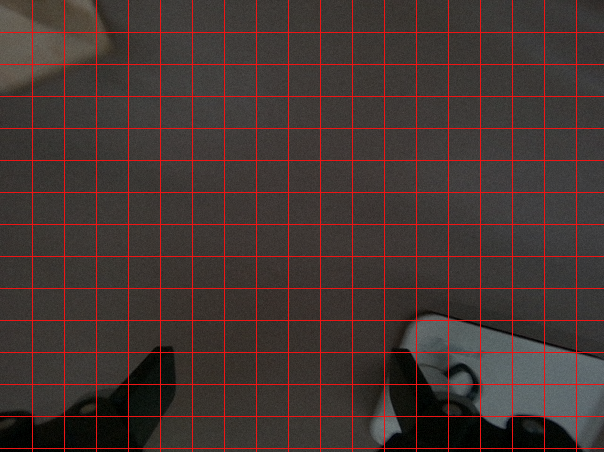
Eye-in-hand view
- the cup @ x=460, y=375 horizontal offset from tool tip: 0.229 m to the right
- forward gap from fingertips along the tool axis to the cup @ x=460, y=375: 0.337 m
